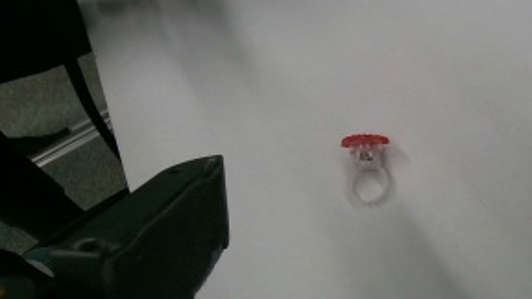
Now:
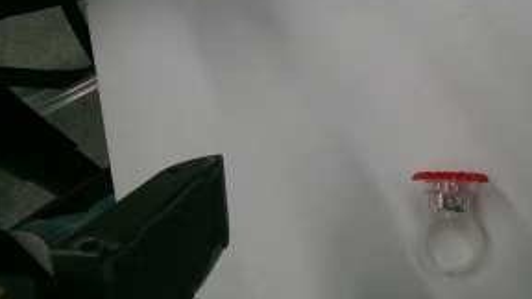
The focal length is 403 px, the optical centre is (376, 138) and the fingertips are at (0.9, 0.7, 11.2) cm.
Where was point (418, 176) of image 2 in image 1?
[344, 141]
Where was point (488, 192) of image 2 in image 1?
[391, 150]
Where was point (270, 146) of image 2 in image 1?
[245, 142]
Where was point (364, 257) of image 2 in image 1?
[312, 201]
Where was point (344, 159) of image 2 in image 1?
[297, 141]
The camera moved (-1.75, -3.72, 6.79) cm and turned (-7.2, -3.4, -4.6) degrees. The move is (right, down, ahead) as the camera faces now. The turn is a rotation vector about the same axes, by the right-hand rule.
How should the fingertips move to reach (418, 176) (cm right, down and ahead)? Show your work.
Same point in image 1: (344, 141)
Lens distortion: small
Without the rotation = (344, 141) rotated by (7.2, 3.4, 4.6) degrees = (370, 89)
Parallax in y = 89 − 176 = -87 px
Pixels from centre = 89 − 138 = -49 px
Depth = (focal length × move down − pixels from centre × move ahead) / parallax = (403 × (-3.72) − (-49) × 6.79) / (-87) = (-1499.16 − (-332.71)) / (-87) = -1166.45 / (-87) = 13.4 cm
Right of the camera = (x − centre x) × depth / focal length = (418 − 376) × 13.4 / 403 = 1.4 cm
Down from the camera = (y − centre y) × depth / focal length = (176 − 138) × 13.4 / 403 = 1.3 cm
From the fingertips = (right, down, depth) − fingertips = (1.4, 1.3, 13.4) − (0.9, 0.7, 11.2) = (0.5, 0.6, 2.2) cm
Between the fingers? no
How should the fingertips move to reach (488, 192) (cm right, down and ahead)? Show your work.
Same point in image 1: (391, 150)
Lens distortion: small
Without the rotation = (391, 150) rotated by (7.2, 3.4, 4.6) degrees = (416, 101)
Parallax in y = 101 − 192 = -91 px
Pixels from centre = 101 − 138 = -37 px
Depth = (focal length × move down − pixels from centre × move ahead) / parallax = (403 × (-3.72) − (-37) × 6.79) / (-91) = (-1499.16 − (-251.23)) / (-91) = -1247.93 / (-91) = 13.7 cm
Right of the camera = (x − centre x) × depth / focal length = (488 − 376) × 13.7 / 403 = 3.8 cm
Down from the camera = (y − centre y) × depth / focal length = (192 − 138) × 13.7 / 403 = 1.8 cm
From the fingertips = (right, down, depth) − fingertips = (3.8, 1.8, 13.7) − (0.9, 0.7, 11.2) = (2.9, 1.1, 2.5) cm
Between the fingers? no
